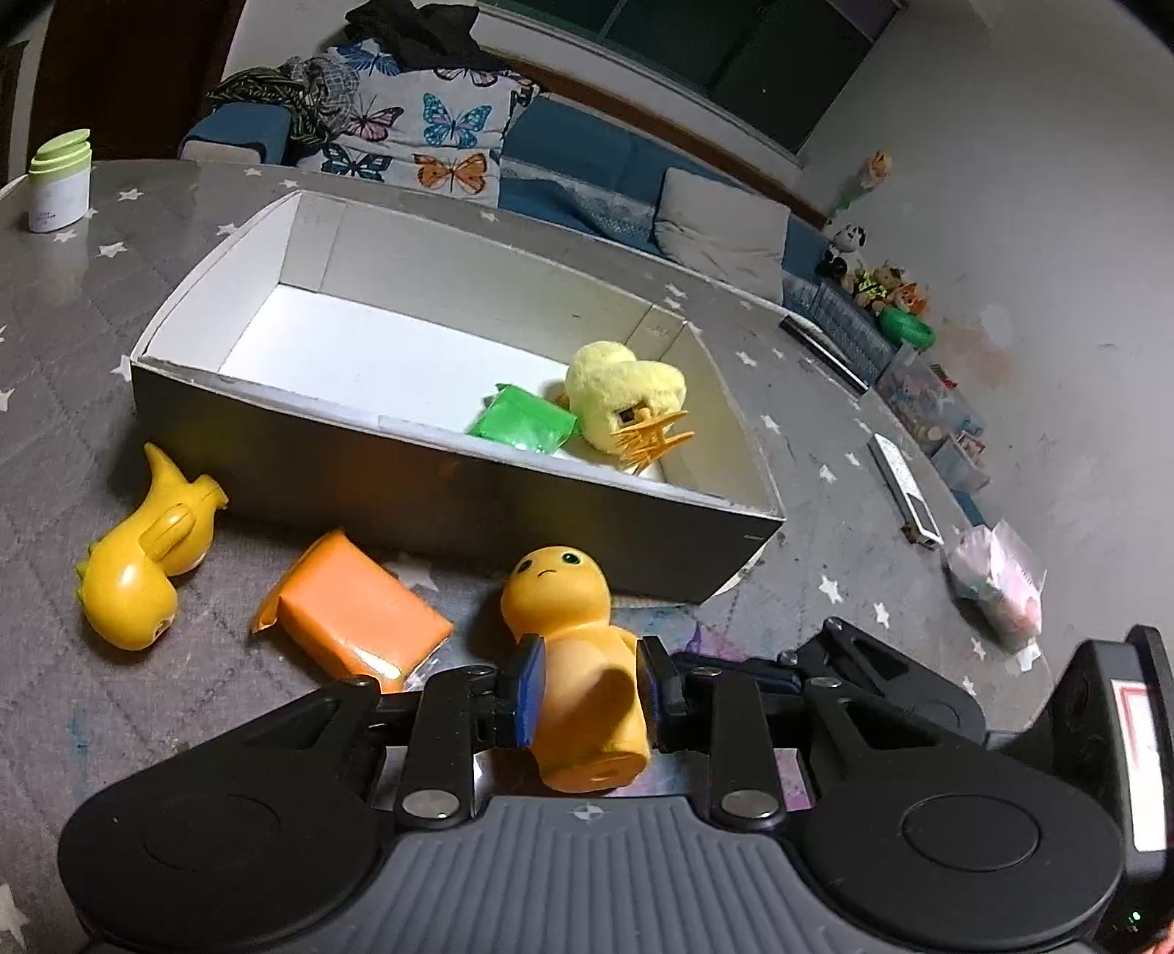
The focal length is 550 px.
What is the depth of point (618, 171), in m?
1.708
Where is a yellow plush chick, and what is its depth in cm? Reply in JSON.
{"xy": [624, 395], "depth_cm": 28.7}
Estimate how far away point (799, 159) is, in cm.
245.2
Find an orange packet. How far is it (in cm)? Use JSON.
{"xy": [352, 618], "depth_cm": 17.2}
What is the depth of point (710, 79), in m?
2.099
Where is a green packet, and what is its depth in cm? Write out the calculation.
Location: (518, 423)
Opposite edges: (483, 407), (571, 436)
Span in pixels = √((571 − 483)² + (436 − 407)²) = 93 px
True span ≈ 4.8 cm
Distance from the camera = focal length × true span ÷ span in pixels = 550 × 4.8 ÷ 93 = 28.4 cm
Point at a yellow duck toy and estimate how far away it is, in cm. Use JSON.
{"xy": [138, 566], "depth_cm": 13.0}
